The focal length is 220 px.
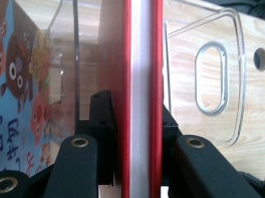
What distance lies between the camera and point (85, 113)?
0.968 ft

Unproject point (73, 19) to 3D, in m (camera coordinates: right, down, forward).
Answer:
(-0.045, -0.061, 0.163)

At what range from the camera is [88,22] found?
0.999 ft

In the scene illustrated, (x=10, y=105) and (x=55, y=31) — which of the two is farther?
(x=55, y=31)

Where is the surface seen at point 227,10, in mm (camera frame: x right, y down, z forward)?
(95, -91, 240)

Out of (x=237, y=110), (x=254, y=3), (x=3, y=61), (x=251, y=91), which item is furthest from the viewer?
(x=254, y=3)

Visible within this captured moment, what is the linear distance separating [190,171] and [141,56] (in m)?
0.038

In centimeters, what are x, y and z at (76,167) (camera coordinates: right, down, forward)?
(-1.6, 2.0, 6.1)

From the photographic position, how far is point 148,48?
73mm

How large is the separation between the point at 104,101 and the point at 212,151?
53 millimetres

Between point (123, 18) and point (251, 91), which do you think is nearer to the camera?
point (123, 18)

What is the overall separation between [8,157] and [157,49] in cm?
12.7

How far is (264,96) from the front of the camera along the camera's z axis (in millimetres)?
505

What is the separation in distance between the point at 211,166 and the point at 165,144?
0.81 inches

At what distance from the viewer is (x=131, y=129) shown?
71 mm

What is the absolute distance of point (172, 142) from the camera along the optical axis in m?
0.084

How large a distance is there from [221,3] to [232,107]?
142.5 cm

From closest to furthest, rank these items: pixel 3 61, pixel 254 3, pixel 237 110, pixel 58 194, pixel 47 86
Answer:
1. pixel 58 194
2. pixel 3 61
3. pixel 237 110
4. pixel 47 86
5. pixel 254 3

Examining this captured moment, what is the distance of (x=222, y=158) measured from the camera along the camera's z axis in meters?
0.071

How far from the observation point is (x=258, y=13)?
160.9 centimetres

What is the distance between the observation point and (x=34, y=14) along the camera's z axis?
0.839 ft

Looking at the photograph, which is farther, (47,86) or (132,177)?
(47,86)

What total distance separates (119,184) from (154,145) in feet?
0.064
